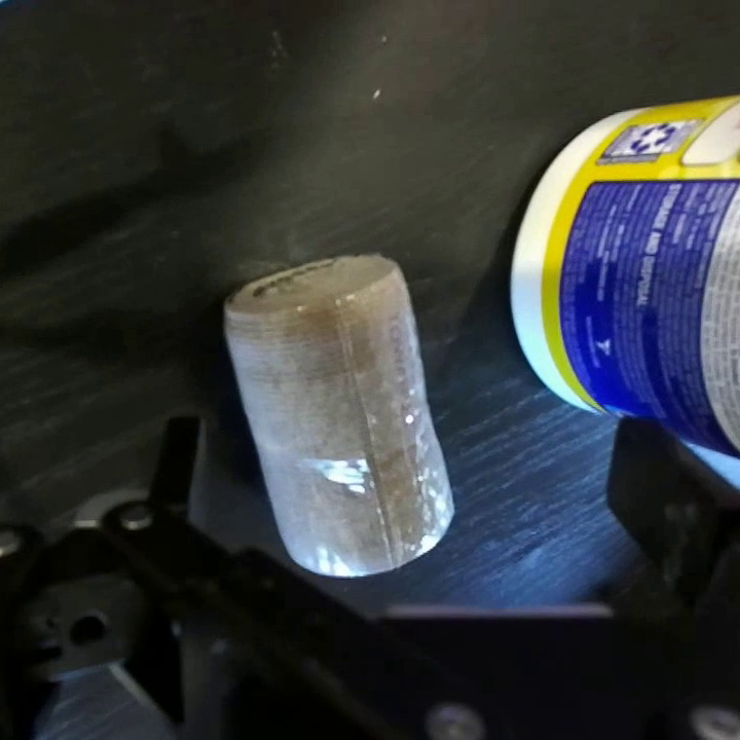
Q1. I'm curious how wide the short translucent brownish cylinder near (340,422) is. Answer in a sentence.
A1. The short translucent brownish cylinder near (340,422) has a width of 4.8cm.

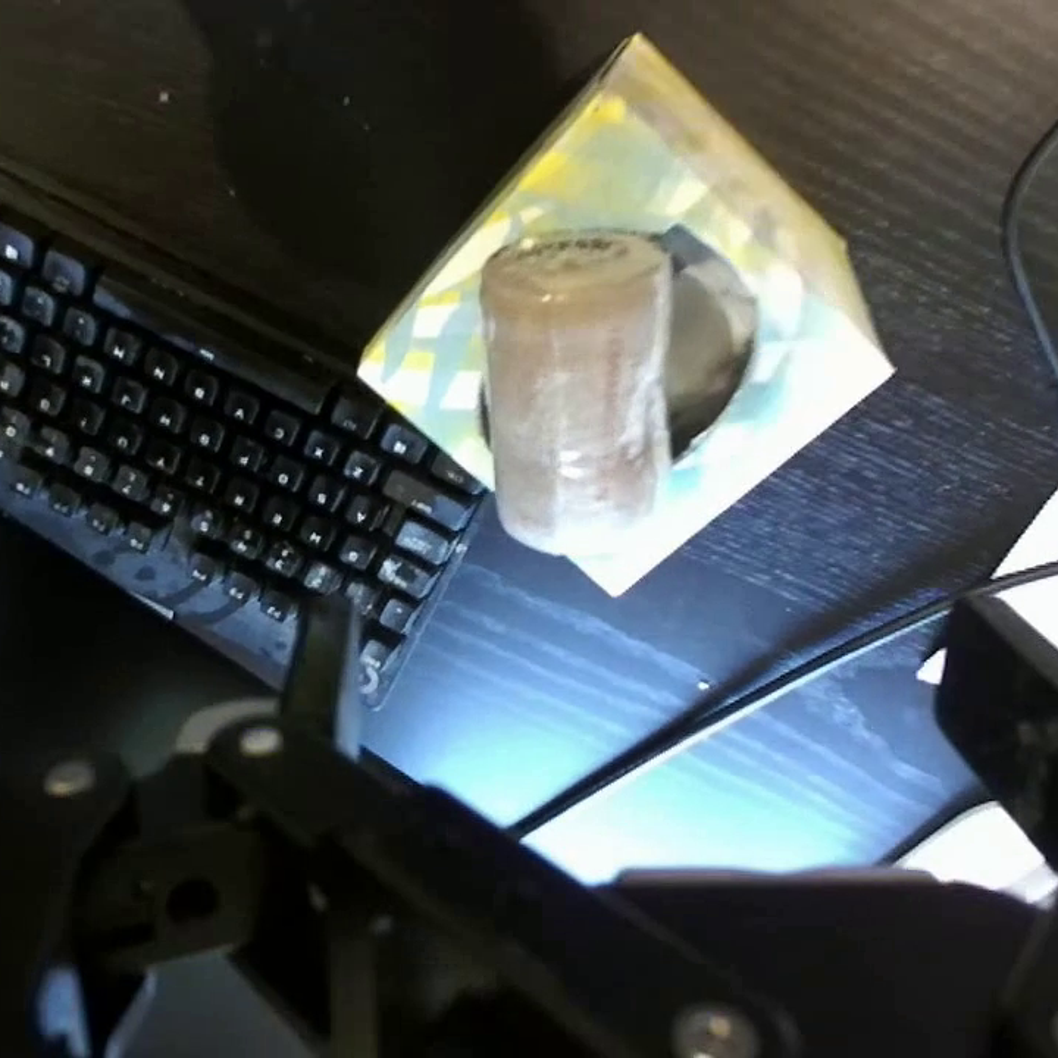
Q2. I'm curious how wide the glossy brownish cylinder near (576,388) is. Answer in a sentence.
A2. The glossy brownish cylinder near (576,388) has a width of 4.9cm.

